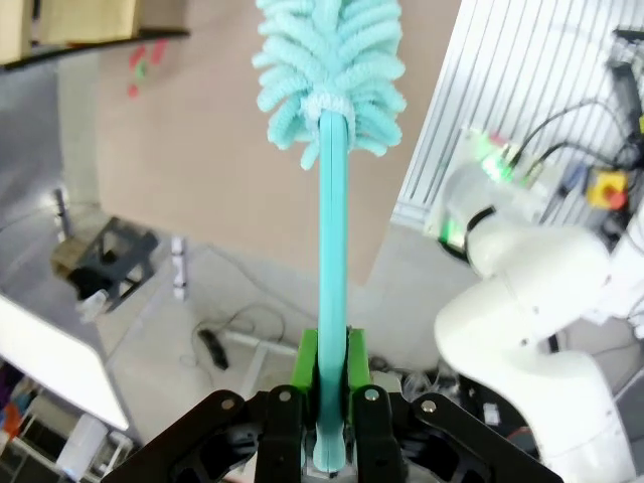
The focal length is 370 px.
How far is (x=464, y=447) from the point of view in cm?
8.2

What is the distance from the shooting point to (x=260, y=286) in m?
1.934

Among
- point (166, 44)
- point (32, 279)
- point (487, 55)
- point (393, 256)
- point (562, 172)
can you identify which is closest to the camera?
point (166, 44)

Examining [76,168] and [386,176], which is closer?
[386,176]

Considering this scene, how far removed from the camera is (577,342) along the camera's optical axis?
5.944 ft

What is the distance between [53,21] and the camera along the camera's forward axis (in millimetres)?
338

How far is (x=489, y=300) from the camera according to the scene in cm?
41.1

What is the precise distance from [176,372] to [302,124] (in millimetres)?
2872

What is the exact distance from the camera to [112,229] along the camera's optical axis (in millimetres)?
1799

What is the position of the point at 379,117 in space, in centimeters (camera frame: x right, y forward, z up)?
(2.0, 13.4, 5.0)

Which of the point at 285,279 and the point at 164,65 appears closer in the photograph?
the point at 164,65

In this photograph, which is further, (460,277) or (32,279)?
(32,279)

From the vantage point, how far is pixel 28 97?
5.035 ft

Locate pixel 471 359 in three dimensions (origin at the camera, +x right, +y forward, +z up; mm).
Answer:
(182, 422, -140)

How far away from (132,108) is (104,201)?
0.775ft

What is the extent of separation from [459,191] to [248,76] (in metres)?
0.425

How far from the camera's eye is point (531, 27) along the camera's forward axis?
20.08 inches

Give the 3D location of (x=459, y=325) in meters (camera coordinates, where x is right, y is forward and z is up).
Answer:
(0.167, 0.434, -0.098)

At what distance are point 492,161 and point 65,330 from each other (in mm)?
3476

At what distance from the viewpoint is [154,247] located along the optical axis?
1.882 meters

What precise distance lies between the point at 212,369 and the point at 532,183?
94.51 inches

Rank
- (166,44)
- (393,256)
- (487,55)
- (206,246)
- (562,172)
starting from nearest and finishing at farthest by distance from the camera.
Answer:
(166,44), (487,55), (562,172), (393,256), (206,246)

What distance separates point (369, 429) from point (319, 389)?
0.036 meters
